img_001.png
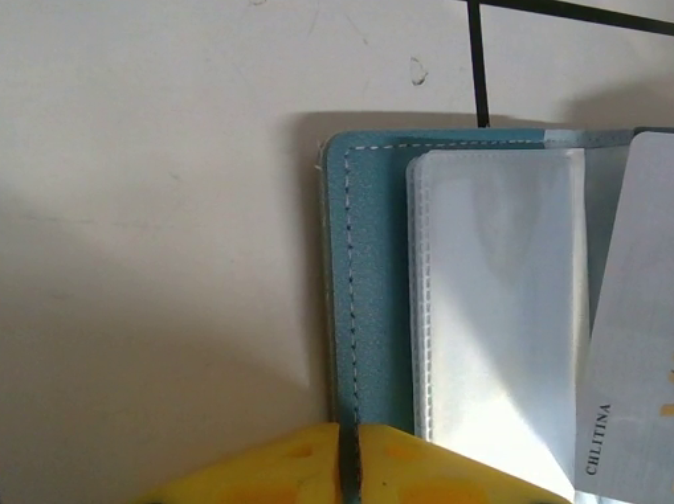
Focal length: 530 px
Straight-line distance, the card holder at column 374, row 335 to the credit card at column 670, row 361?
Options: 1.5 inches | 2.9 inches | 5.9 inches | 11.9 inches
2.9 inches
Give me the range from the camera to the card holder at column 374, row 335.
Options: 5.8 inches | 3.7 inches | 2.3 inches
3.7 inches
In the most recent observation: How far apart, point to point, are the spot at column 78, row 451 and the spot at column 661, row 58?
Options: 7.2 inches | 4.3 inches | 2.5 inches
7.2 inches
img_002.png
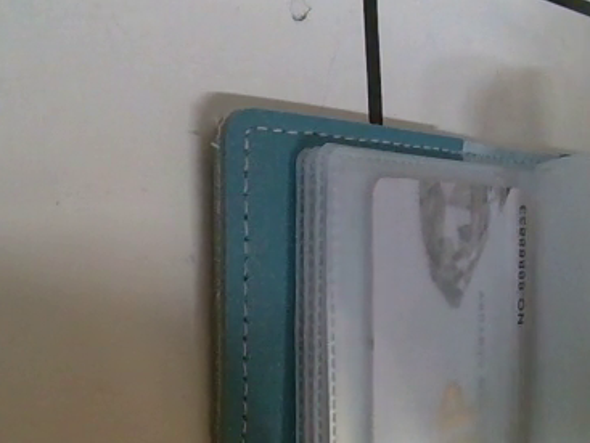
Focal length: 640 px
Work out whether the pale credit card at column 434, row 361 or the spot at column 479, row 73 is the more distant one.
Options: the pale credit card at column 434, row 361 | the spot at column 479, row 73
the spot at column 479, row 73
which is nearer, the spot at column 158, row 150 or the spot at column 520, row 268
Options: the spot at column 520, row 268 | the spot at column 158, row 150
the spot at column 158, row 150
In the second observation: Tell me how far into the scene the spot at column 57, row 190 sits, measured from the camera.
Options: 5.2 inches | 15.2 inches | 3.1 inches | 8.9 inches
3.1 inches
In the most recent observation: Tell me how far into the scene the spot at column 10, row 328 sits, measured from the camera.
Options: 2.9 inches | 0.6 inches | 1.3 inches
2.9 inches
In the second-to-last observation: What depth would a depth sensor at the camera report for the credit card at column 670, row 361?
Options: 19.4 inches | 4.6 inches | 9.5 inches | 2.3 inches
4.6 inches
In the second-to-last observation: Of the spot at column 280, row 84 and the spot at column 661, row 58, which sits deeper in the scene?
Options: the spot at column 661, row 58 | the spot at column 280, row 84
the spot at column 661, row 58
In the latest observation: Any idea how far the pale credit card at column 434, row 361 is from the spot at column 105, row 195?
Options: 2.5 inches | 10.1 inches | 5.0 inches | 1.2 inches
2.5 inches
